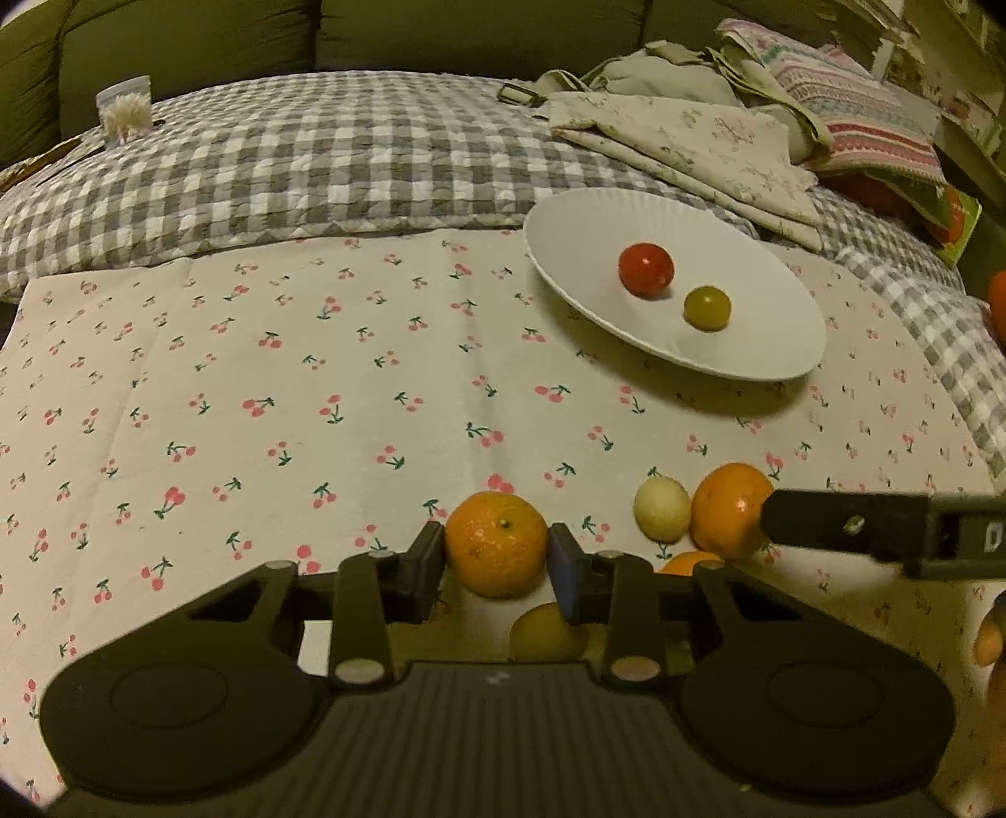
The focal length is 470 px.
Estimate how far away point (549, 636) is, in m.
0.140
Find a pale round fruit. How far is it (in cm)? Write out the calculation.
Pixel: (661, 506)
Edge pixels: (655, 540), (670, 477)
Span in the image = √((670 − 655)² + (540 − 477)²) = 65 px
True span ≈ 2.7 cm
Depth = focal length × true span ÷ span in the image = 470 × 2.7 ÷ 65 = 19.5 cm
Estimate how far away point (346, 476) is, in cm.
19.2
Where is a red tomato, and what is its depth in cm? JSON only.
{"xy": [644, 265], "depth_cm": 28.0}
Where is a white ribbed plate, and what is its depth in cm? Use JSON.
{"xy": [578, 234], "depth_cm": 29.8}
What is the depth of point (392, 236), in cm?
31.2
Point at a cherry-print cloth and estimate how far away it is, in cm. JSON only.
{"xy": [207, 418], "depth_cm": 20.2}
